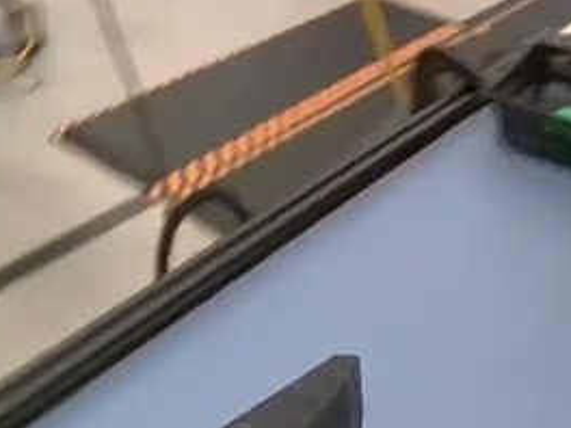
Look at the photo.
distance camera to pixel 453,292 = 44.0 centimetres
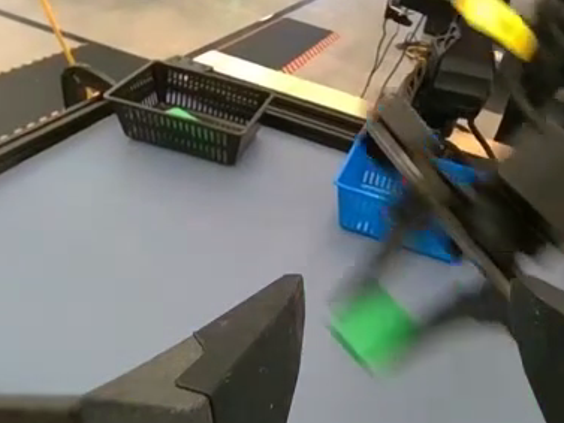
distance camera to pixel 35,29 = 303.2 centimetres
